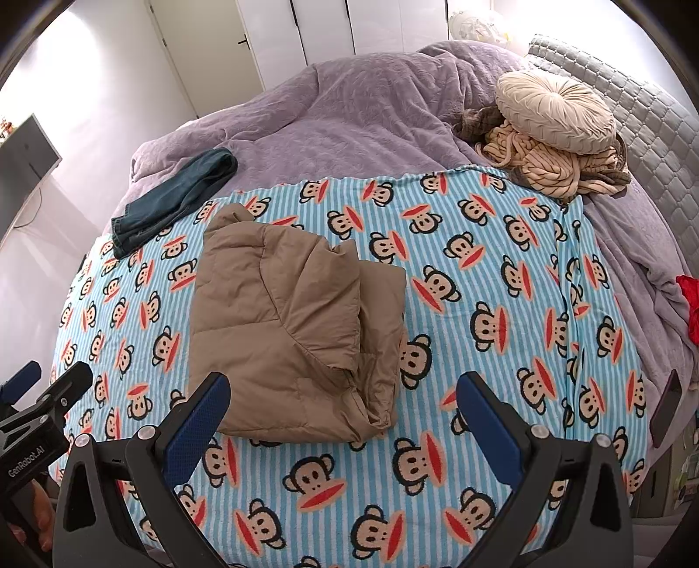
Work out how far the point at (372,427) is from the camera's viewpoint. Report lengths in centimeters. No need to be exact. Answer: About 26 cm.
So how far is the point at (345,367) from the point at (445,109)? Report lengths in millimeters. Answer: 811 mm or so.
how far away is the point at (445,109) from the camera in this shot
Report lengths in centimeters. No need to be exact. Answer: Approximately 64 cm.
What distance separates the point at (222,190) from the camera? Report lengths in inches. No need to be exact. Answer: 26 in.
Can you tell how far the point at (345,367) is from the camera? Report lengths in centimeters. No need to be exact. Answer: Roughly 29 cm from the viewpoint.
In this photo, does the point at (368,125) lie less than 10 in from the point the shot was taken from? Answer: no
